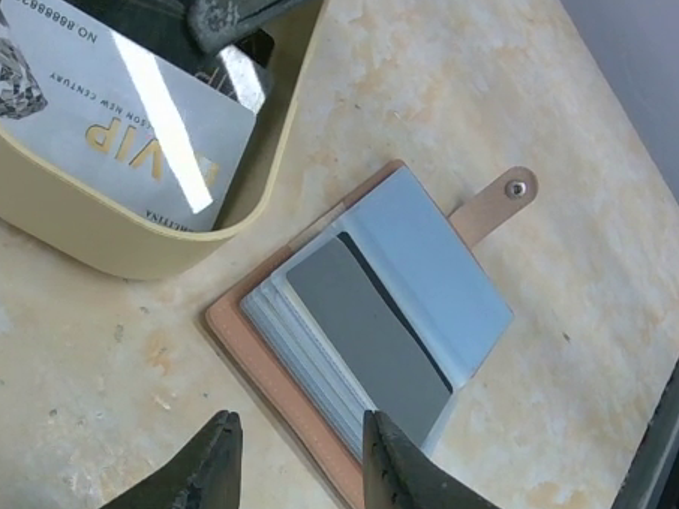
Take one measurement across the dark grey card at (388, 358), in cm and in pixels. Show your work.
Actual span ≈ 8.4 cm
Opposite edges: (314, 253), (434, 423)
Apparent span = √((434 - 314)² + (423 - 253)²) = 208 px
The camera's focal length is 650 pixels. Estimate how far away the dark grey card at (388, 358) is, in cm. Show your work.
Distance = focal length · actual span / apparent span = 650 · 8.4 / 208 = 26.2 cm
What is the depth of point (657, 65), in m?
0.594
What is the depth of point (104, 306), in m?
0.214
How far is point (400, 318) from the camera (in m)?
0.279
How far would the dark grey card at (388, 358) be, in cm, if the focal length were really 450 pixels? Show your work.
Distance = focal length · actual span / apparent span = 450 · 8.4 / 208 = 18.2 cm
